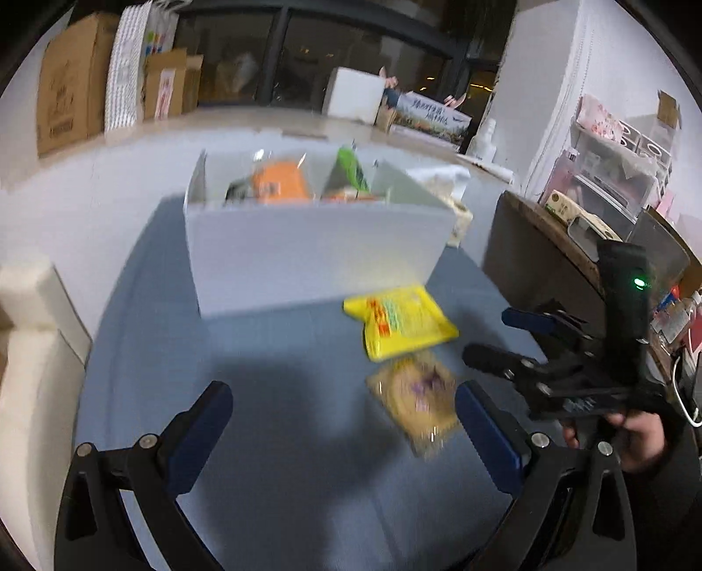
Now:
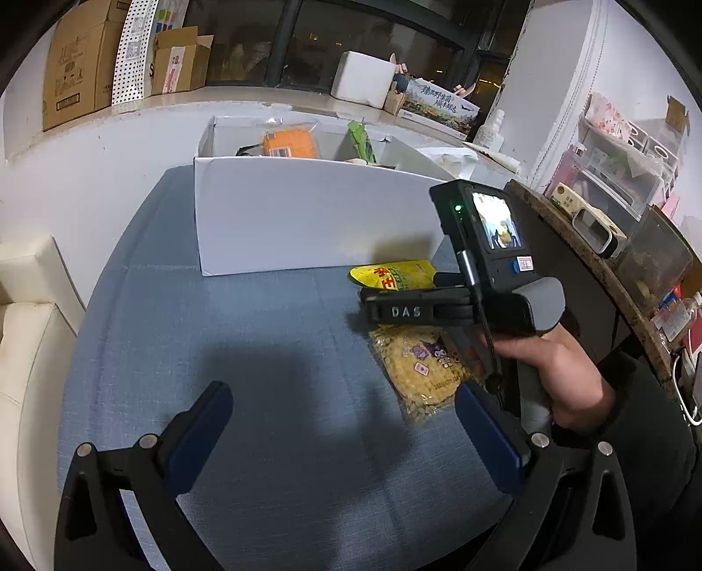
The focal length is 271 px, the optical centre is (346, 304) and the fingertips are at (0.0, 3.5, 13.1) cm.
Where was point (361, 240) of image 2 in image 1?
[354, 274]
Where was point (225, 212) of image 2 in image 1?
[219, 259]
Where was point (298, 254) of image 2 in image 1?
[293, 291]
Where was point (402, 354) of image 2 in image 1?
[403, 394]
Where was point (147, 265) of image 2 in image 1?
[147, 304]
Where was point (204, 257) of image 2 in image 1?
[201, 298]
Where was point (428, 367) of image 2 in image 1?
[428, 404]
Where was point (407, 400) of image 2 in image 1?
[411, 439]
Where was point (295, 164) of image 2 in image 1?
[284, 210]
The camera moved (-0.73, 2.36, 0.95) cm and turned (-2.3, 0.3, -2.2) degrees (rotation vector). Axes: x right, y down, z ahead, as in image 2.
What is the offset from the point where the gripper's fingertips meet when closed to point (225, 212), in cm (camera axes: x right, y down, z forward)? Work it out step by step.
Same point in image 1: (219, 259)
Lens distortion: too large to triangulate
Depth by eye ~ 19.9 cm
Right of the camera ~ -10.0 cm
Down from the camera ~ -7.6 cm
Offset = (right, down, depth) - fingertips = (-10.0, -7.6, 19.9) - (0.0, 3.5, 13.1) = (-10.0, -11.1, 6.8) cm
If I closed now, would that point be between the fingertips? no
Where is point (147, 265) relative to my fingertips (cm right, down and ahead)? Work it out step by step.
Same point in image 1: (147, 304)
Lens distortion: too large to triangulate
Depth by eye ~ 22.8 cm
Right of the camera ~ -21.1 cm
Down from the camera ~ -4.1 cm
Offset = (right, down, depth) - fingertips = (-21.1, -4.1, 22.8) - (0.0, 3.5, 13.1) = (-21.1, -7.6, 9.7) cm
If I closed now, would that point be between the fingertips? no
